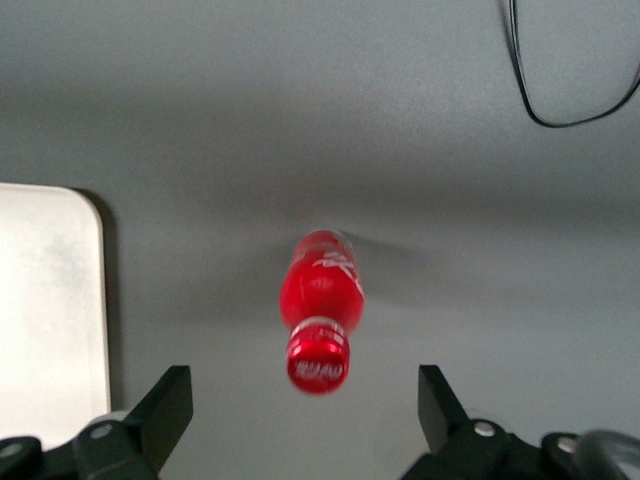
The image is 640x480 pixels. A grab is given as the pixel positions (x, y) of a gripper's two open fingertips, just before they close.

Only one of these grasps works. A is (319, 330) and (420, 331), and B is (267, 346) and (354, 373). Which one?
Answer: B

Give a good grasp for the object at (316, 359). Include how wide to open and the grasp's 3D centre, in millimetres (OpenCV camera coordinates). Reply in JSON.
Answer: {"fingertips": [[269, 334], [369, 338]], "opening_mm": 49, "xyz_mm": [-2, 48, 190]}

